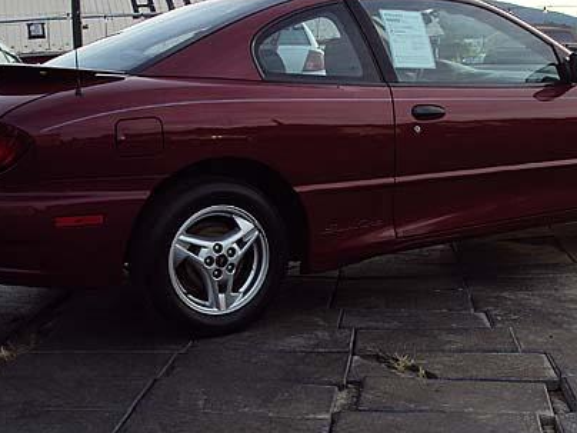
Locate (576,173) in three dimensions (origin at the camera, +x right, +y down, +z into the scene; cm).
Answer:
(152, -23, 566)

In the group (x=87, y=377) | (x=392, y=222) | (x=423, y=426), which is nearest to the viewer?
(x=423, y=426)

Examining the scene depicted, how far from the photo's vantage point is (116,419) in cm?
370

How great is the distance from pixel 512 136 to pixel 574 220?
735 millimetres

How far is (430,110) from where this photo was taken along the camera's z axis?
508 cm

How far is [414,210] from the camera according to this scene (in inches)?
201

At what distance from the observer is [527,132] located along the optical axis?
213 inches

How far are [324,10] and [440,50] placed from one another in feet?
2.18

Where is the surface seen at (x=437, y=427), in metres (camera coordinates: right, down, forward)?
(0.49, 0.69, 3.52)

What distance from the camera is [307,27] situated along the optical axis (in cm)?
500

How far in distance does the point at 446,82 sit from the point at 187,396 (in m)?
2.18

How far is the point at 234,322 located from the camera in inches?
184

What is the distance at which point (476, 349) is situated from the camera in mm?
4341

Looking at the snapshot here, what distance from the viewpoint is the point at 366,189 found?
493cm

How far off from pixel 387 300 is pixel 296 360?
1046mm

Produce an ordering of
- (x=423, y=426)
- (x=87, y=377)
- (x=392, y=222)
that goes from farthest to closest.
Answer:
(x=392, y=222) → (x=87, y=377) → (x=423, y=426)

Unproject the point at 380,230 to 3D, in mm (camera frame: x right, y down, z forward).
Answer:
(429, 66, 5029)

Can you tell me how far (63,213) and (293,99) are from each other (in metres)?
1.13

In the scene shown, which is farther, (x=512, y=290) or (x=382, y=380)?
(x=512, y=290)

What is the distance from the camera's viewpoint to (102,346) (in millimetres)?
4606

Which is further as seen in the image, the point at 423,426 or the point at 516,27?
the point at 516,27

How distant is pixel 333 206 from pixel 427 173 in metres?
0.53

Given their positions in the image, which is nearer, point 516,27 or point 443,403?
point 443,403
